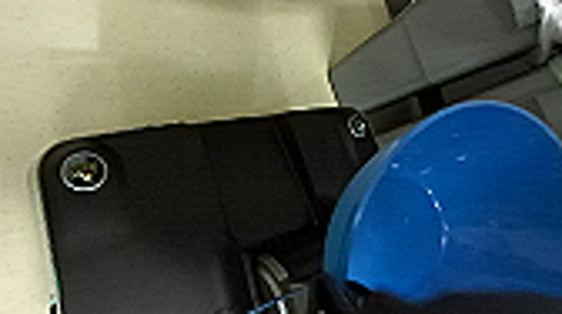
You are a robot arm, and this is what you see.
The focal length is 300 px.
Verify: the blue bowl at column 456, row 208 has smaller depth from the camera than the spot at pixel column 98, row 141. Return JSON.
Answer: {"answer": true}
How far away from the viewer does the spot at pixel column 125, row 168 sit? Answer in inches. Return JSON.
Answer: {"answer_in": 17.5}
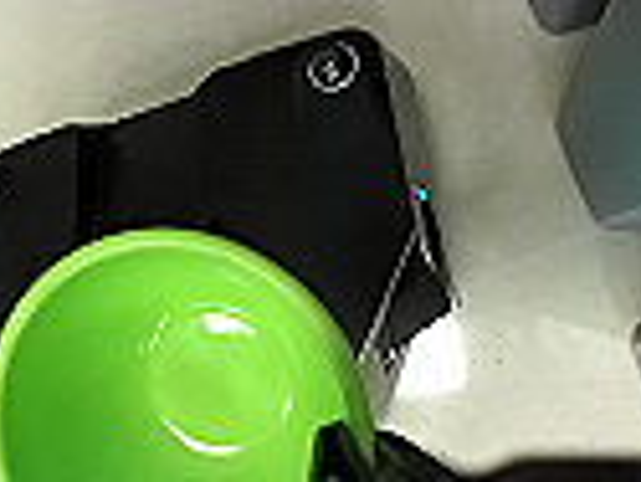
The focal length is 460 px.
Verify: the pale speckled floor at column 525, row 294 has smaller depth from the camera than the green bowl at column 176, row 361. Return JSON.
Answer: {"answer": false}
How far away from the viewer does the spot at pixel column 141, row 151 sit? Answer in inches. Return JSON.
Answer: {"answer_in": 24.4}
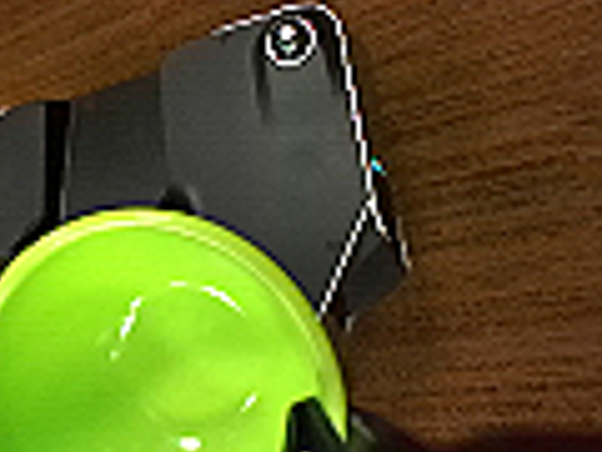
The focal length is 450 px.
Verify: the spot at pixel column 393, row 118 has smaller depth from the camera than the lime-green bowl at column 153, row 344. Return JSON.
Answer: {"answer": false}
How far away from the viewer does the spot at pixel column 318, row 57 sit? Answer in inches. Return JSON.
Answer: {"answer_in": 19.2}
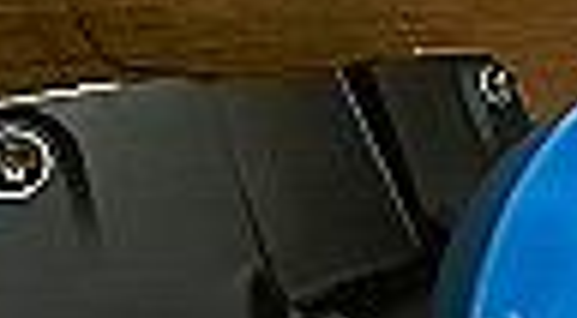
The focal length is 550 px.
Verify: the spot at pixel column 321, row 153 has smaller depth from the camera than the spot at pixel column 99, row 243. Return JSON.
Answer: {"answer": false}
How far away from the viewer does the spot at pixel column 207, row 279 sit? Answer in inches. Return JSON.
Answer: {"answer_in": 18.7}
